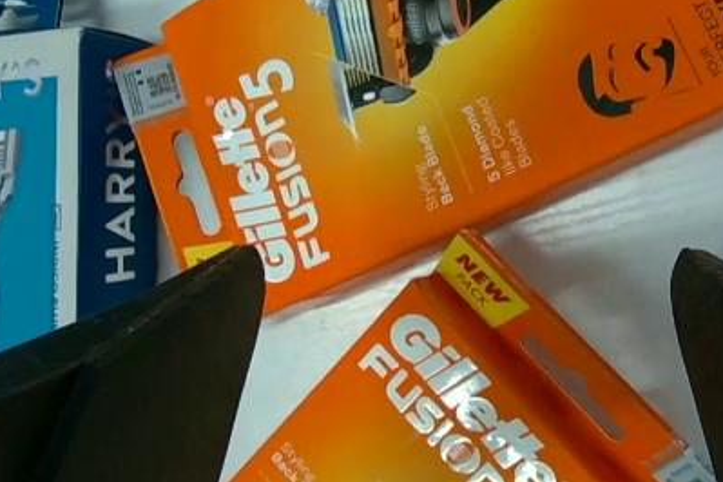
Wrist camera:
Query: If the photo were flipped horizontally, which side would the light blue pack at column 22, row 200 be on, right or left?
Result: Right.
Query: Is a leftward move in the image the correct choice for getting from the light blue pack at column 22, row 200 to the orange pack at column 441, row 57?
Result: No.
